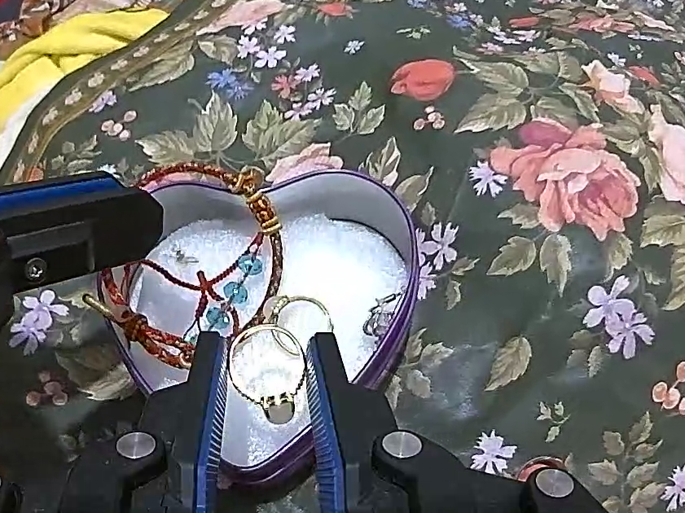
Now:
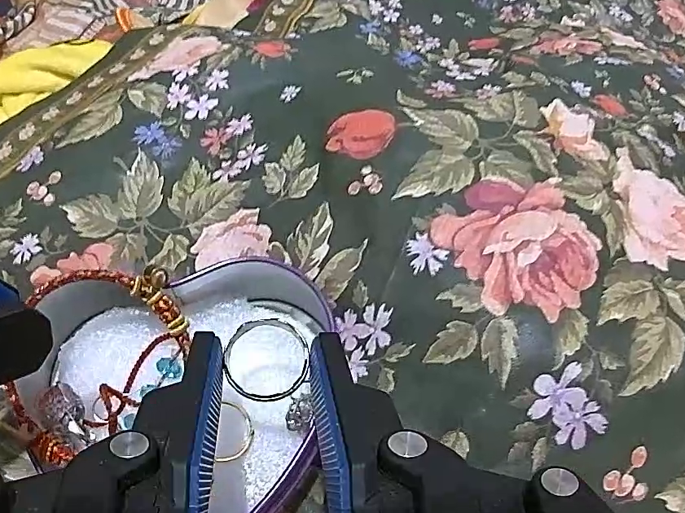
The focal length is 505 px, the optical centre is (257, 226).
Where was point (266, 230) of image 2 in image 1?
[338, 160]
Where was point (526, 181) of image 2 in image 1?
[572, 124]
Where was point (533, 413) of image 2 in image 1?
[587, 321]
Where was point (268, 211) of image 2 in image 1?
[338, 145]
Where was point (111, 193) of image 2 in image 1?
[187, 129]
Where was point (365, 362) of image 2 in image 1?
[433, 277]
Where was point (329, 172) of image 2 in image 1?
[394, 111]
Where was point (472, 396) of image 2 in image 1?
[533, 304]
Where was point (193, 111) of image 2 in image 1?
[263, 61]
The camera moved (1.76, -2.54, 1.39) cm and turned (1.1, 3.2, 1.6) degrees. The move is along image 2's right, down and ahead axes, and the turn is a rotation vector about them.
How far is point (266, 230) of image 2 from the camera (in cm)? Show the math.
Same point in image 1: (338, 160)
Lens distortion: small
With the camera's turn undone = (338, 160) rotated by (-1.1, -3.2, -1.6) degrees = (307, 168)
Disparity in y = 168 - 230 = -62 px
Pixels from centre = 168 - 226 = -58 px
Depth = (focal length × move down - pixels from centre × move ahead) / disparity = (505 × (-2.54) - (-58) × 1.39) / (-62) = (-1282.7 - (-80.62)) / (-62) = -1202.08 / (-62) = 19.4 cm
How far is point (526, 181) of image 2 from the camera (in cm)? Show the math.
Same point in image 1: (572, 124)
Lens distortion: too large to triangulate
Estimated depth ≈ 16.8 cm
